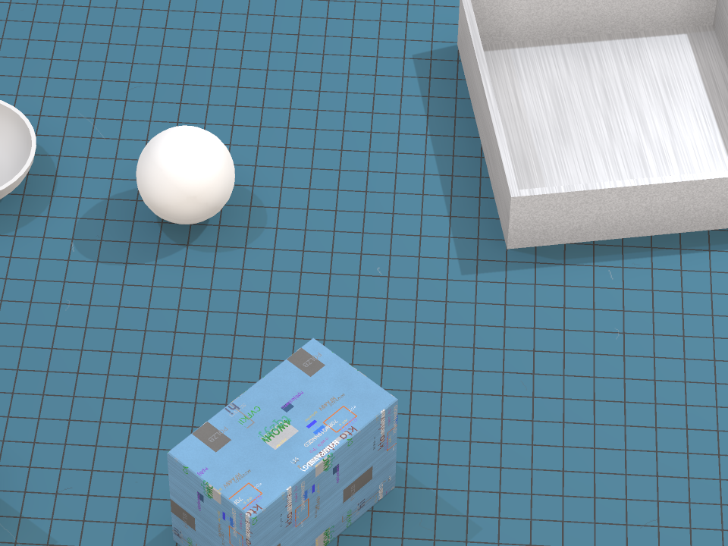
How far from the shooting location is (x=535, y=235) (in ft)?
5.595

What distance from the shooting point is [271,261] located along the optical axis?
1701mm

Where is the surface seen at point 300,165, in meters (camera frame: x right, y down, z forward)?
(-0.044, -0.075, 1.763)

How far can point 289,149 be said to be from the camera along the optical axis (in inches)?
69.84

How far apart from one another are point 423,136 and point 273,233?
140mm

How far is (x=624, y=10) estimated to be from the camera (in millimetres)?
1839

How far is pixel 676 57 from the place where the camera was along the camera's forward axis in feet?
6.031

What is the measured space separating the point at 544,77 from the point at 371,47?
129mm

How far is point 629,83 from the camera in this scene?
1.819 meters

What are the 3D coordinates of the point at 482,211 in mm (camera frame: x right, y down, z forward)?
(81, -42, 1735)

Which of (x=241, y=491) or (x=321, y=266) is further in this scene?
(x=321, y=266)

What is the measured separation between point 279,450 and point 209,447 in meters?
0.041

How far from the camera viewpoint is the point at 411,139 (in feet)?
5.845

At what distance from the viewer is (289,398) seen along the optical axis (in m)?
1.508

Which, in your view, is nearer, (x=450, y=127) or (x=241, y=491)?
(x=241, y=491)

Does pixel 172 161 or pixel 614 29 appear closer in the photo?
pixel 172 161

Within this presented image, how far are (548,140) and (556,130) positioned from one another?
12 mm
